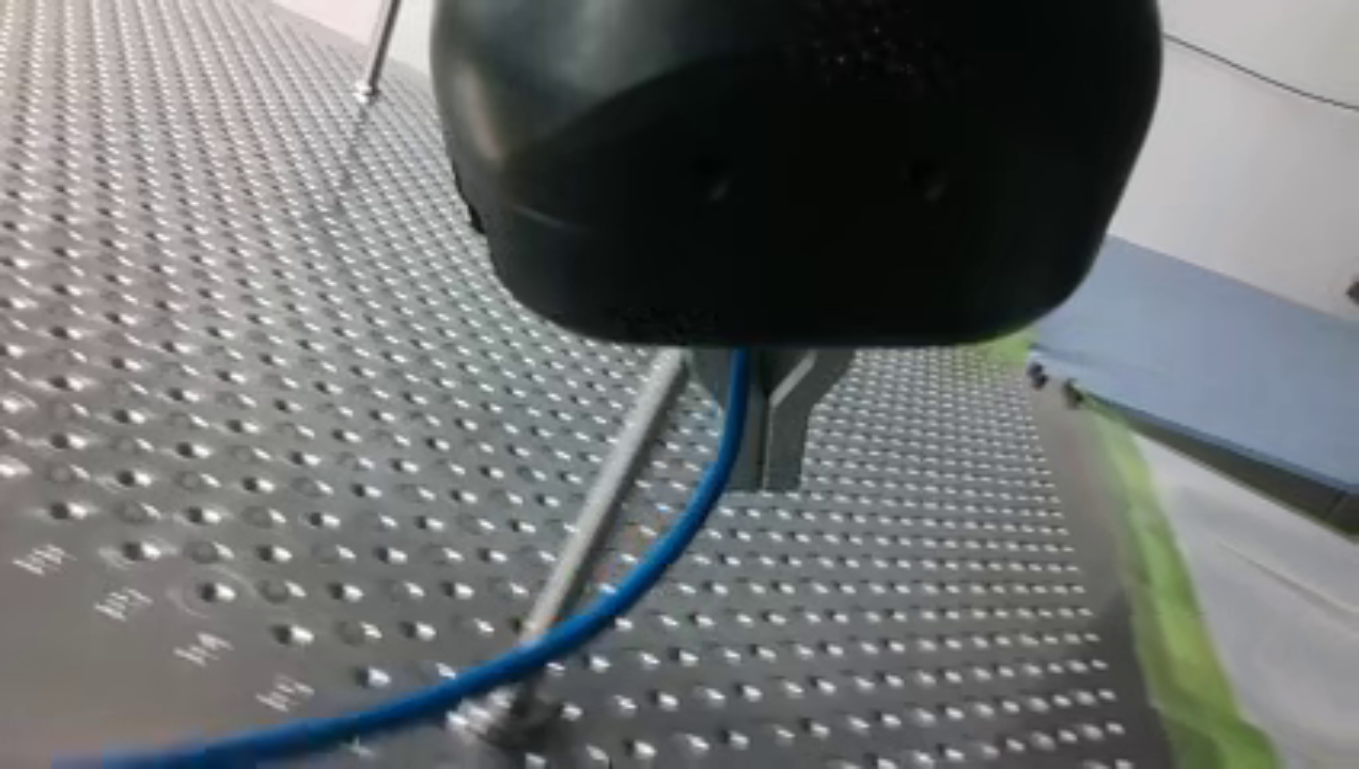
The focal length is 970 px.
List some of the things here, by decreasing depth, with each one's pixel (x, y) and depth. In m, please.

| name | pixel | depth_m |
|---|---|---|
| metal post | [379, 43] | 0.680 |
| metal post | [511, 712] | 0.216 |

